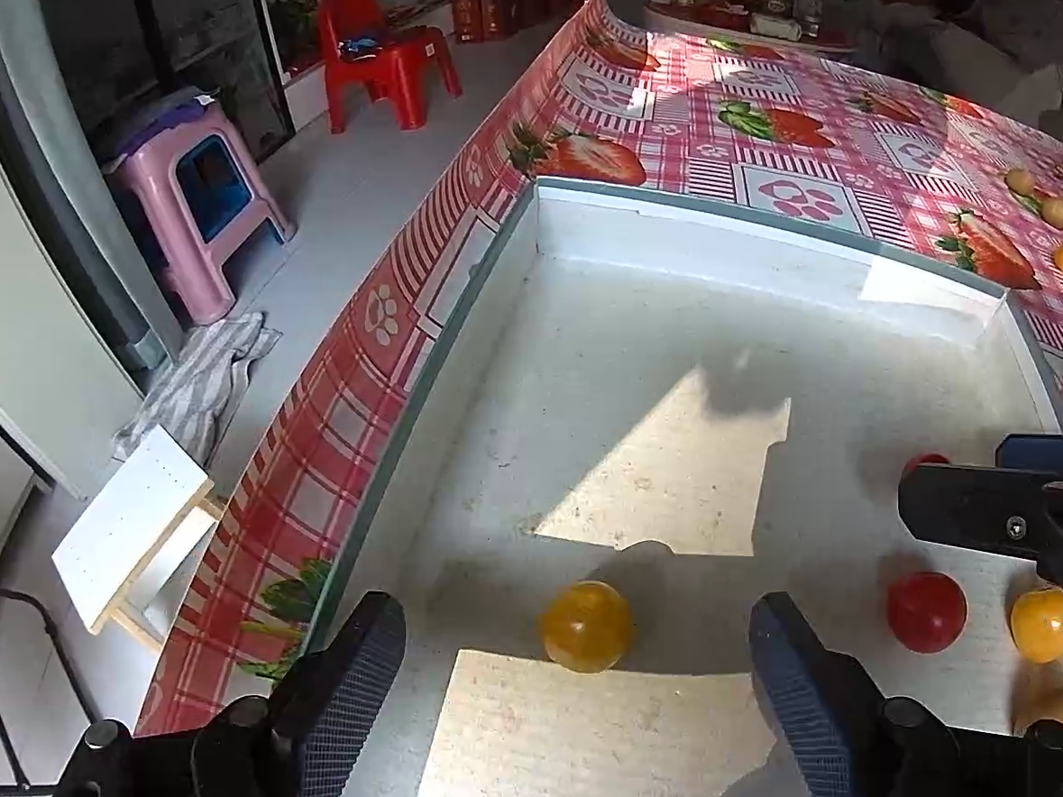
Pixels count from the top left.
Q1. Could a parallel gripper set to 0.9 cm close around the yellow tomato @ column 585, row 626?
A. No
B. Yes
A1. A

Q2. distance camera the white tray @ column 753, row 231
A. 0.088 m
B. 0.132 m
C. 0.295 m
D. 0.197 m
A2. D

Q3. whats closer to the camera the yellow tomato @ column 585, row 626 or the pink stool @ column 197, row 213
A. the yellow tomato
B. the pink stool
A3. A

